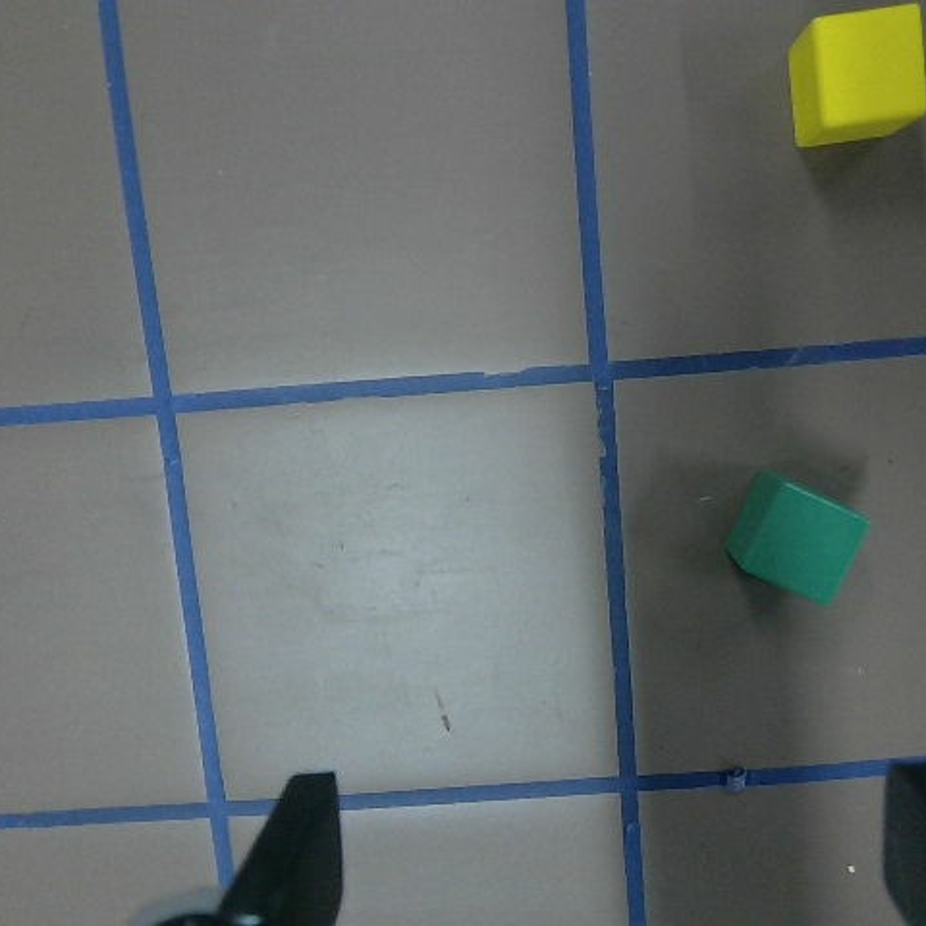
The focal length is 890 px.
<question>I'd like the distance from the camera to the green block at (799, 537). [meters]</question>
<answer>Relative to the camera, the green block at (799, 537) sits at a depth of 0.445 meters.</answer>
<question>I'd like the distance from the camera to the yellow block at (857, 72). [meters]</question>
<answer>Relative to the camera, the yellow block at (857, 72) sits at a depth of 0.413 meters.</answer>
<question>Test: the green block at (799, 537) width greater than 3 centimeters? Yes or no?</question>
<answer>yes</answer>
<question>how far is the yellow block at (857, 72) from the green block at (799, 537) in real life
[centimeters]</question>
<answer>Between the green block at (799, 537) and the yellow block at (857, 72), the distance is 22.1 centimeters.</answer>
